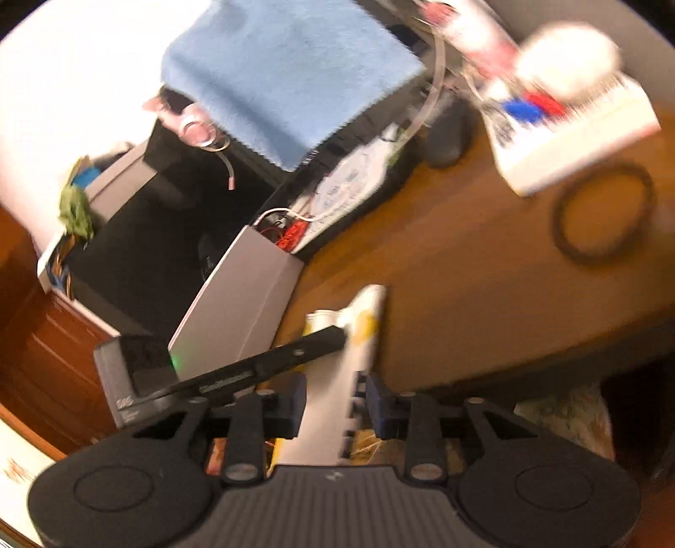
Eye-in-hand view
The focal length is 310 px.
### Straight-line distance, the bag located at [363, 329] to the grey box located at [241, 295] (cm)? Reply in plain English.
About 23.3 centimetres apart.

### Between point [490, 194] and point [82, 234], what's the distance (cm)? Reply in plain English.
Approximately 77.7 centimetres.

### Looking at this photo, is the bag located at [363, 329] farther from the camera than point [247, 409]? Reply YES or NO.
YES.

### How much farther than the grey box located at [241, 295] is point [131, 102] from the camera (cm)? Reply in plain English.
It's 20.0 centimetres farther away.

### Depth estimate for point [82, 234], please. Use cm. Reply in plain English.
Approximately 53.4 centimetres.

### What is the depth value of point [147, 98] (cm)? Reply in plain English.
Roughly 59.3 centimetres from the viewpoint.

### Give the depth of point [148, 116] relative to the camera. Use cm. Reply in plain English.
64.1 centimetres, roughly.

